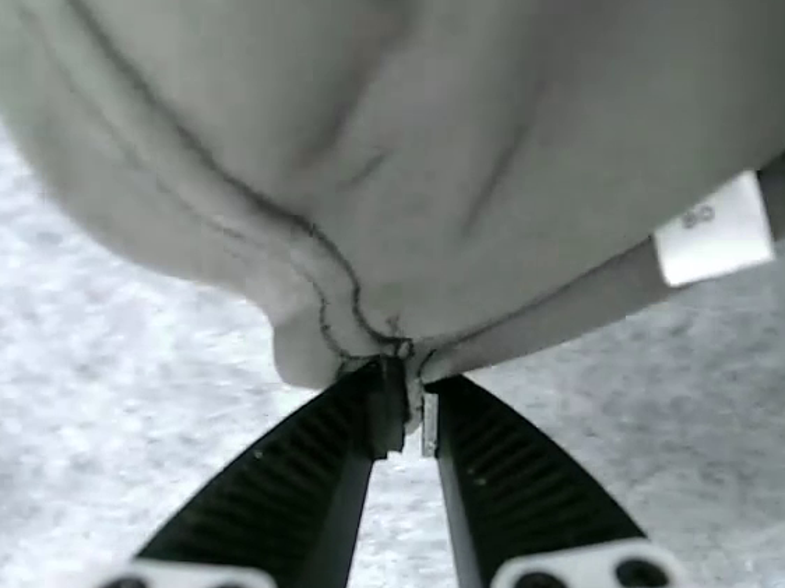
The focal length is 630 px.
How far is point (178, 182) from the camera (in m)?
0.105
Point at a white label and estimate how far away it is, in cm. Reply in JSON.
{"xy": [713, 231], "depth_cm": 10.2}
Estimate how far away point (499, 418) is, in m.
0.107
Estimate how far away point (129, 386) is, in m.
0.130
